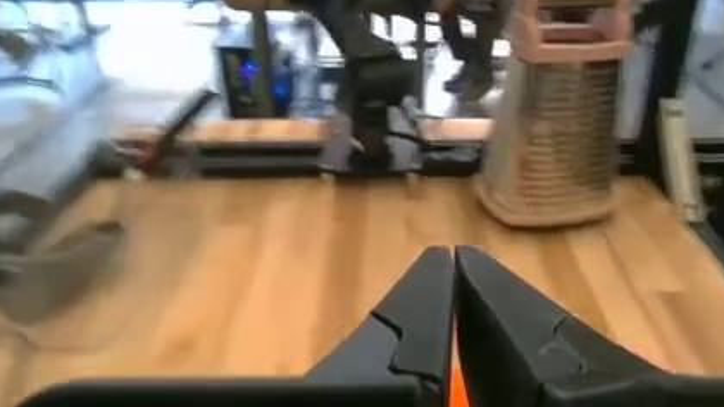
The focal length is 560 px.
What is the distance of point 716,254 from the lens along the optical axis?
0.566 meters

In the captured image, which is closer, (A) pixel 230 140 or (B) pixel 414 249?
(B) pixel 414 249

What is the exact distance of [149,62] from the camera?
432.2cm

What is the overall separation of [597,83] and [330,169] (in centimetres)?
34.2

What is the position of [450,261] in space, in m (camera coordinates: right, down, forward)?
(0.016, 0.010, 0.097)

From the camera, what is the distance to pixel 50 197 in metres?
0.671

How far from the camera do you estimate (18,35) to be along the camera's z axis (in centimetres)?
422.7

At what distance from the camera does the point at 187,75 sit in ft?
13.257

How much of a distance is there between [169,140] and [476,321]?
0.585m

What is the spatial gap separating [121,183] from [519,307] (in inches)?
29.58

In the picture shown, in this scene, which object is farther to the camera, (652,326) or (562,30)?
(562,30)

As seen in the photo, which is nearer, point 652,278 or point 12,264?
point 652,278

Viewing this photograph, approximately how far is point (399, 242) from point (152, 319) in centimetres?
25.4

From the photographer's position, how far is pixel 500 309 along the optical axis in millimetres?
76

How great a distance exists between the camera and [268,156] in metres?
0.783

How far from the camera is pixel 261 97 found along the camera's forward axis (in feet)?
7.636

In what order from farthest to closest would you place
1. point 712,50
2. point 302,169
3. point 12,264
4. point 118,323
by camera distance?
point 712,50
point 302,169
point 12,264
point 118,323

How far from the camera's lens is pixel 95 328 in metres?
0.520

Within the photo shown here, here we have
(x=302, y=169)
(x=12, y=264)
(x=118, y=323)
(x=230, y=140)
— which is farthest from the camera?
(x=230, y=140)

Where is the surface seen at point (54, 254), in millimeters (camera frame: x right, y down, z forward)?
(-299, 49, 570)

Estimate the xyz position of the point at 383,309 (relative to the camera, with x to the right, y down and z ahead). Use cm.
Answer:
(0.3, 1.4, 7.7)

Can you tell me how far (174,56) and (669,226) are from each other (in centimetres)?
436.8

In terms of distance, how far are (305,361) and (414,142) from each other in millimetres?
357
